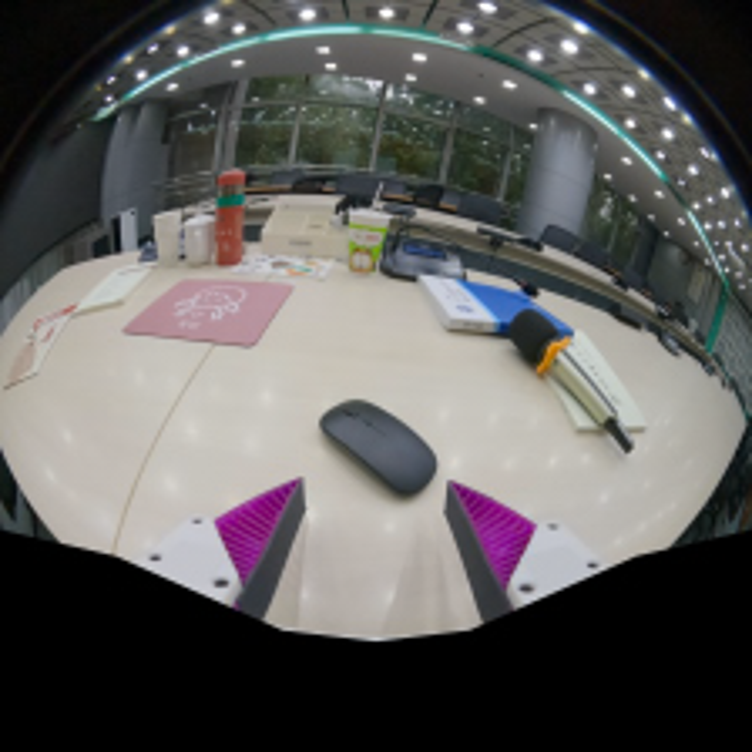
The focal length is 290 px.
Give the true size of the small dark computer mouse seen at <367, 431> along its longest axis. Roughly is fine. Answer in a sentence. -> I make the small dark computer mouse seen at <367, 431> about 4 in.
Estimate depth: the small dark computer mouse seen at <367, 431>. Roughly is fine. Tell me briefly. -> Looks like 10 in.
